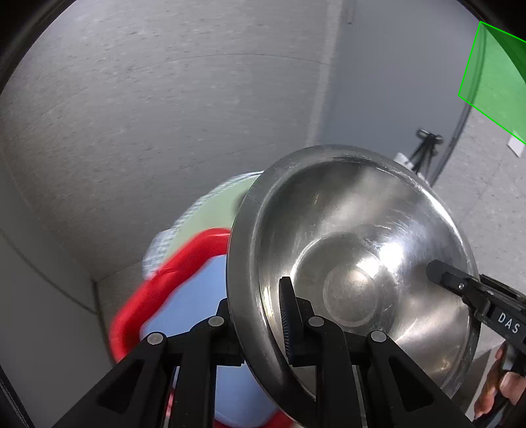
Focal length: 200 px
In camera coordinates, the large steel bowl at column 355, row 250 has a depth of 188 millimetres.
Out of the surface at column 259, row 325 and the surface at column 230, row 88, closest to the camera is the surface at column 259, row 325.
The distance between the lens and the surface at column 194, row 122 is 894 millimetres.
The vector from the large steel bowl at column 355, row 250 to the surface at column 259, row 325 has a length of 142 millimetres.
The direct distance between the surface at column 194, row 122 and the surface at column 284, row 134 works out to 644 millimetres.
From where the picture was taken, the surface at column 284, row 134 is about 1305 millimetres away.
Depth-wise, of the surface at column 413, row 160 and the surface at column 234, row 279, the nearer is the surface at column 234, row 279.
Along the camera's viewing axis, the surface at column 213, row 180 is 1259 millimetres out.
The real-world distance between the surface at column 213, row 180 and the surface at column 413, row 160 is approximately 1241 millimetres.
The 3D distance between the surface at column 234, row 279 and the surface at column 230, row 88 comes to 1066 millimetres.
